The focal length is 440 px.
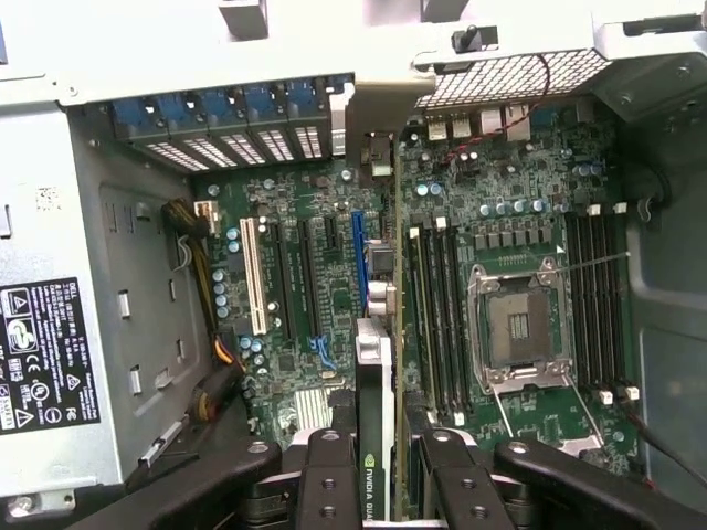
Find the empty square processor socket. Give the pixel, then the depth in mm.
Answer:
[519, 326], 337 mm

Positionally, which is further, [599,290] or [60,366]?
[599,290]

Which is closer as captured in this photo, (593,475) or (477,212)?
(593,475)

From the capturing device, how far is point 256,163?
12.36 inches

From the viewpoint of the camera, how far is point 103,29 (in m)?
0.33

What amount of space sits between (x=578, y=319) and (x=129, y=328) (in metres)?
0.31

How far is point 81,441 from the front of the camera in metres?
0.19

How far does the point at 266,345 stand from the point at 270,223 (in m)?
0.09

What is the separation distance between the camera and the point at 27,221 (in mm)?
182

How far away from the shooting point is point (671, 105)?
25.1cm

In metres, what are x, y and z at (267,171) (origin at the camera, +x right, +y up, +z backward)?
(-0.063, 0.074, -0.326)

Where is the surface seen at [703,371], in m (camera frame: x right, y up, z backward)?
(0.229, -0.066, -0.280)

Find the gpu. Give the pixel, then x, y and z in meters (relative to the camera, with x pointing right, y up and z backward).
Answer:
[377, 375], at (0.008, -0.032, -0.133)

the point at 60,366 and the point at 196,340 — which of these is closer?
the point at 60,366

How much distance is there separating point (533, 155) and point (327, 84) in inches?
7.49

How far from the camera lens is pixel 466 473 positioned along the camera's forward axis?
8.8 cm

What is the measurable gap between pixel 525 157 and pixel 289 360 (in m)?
0.24

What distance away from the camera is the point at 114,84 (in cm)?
17.5

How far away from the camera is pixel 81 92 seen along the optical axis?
0.18 meters
